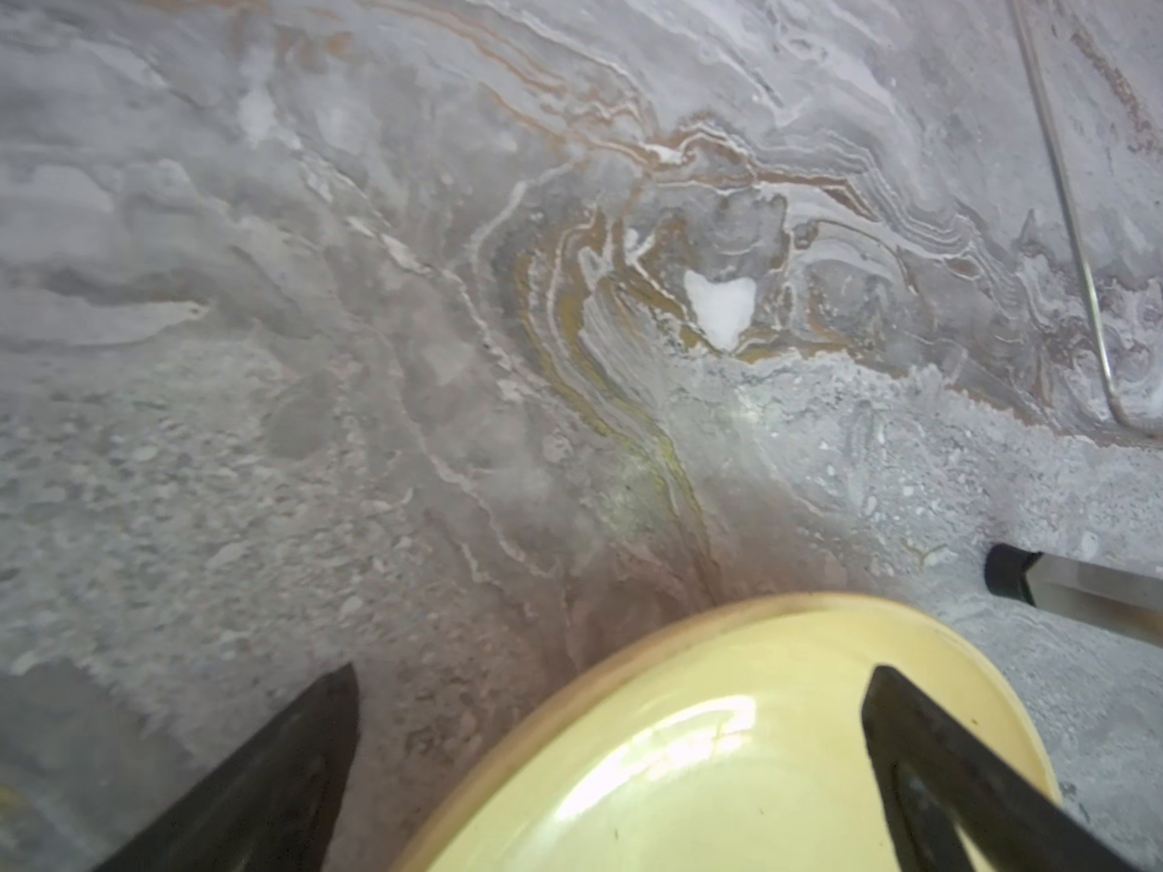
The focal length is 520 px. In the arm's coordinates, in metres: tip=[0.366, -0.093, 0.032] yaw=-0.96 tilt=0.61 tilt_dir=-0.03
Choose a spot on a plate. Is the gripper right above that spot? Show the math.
Plate: at (718, 747)
Going straight down, the gripper lands at: (566, 647)
Gap right in the image ~ 0.036 m
Gap up in the image ~ -0.027 m
Image right, in the arm's axes = (cos(yaw), sin(yaw)) = (cos(-0.96), sin(-0.96)) = (0.574, -0.819)
Image up, in the arm's axes = (-sin(yaw), cos(yaw)) = (0.819, 0.574)
Move = gap right * image right + gap up * image up = 0.036 * (0.574, -0.819) + (-0.027) * (0.819, 0.574) = (-0.001, -0.045) m
New position = tip + move = (0.366, -0.093) + (-0.001, -0.045) = (0.365, -0.138) m
Length of the move = sqrt((-0.001)**2 + (-0.045)**2) = 0.045 m
Lined up (within 0.02 m)? 0.045 >= 0.02, so no
